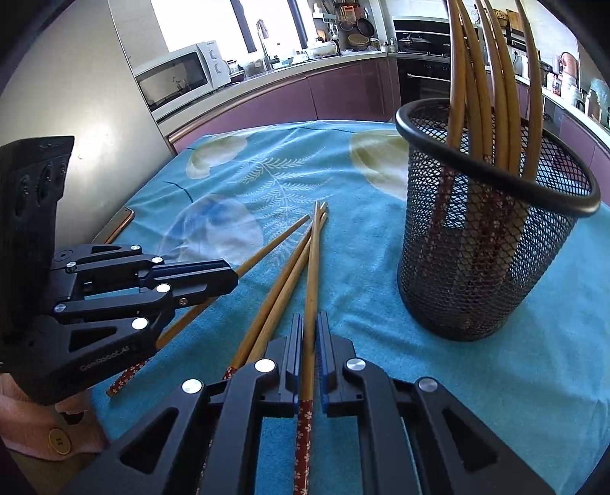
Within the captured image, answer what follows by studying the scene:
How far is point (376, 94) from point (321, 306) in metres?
2.08

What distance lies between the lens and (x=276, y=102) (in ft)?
2.50

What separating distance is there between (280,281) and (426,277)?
0.09m

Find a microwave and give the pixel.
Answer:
(179, 76)

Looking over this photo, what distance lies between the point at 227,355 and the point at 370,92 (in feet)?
6.52

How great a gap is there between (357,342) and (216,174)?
0.918ft

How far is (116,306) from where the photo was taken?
0.08 meters

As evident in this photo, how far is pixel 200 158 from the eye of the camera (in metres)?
0.35

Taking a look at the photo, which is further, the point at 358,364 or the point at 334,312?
the point at 334,312

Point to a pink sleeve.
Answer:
(34, 423)

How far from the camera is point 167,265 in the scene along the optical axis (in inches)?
4.80

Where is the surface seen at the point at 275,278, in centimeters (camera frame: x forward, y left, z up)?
(15.7, 2.1, -1.0)

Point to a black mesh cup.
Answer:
(477, 267)

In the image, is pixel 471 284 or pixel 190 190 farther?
pixel 190 190

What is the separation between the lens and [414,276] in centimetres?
10.8

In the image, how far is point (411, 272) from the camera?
11.1 centimetres

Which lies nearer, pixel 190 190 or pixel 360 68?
pixel 190 190

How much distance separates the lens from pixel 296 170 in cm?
23.9

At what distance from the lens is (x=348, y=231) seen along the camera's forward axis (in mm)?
169

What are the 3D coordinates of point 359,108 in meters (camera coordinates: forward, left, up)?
(1.348, -0.371, 1.088)
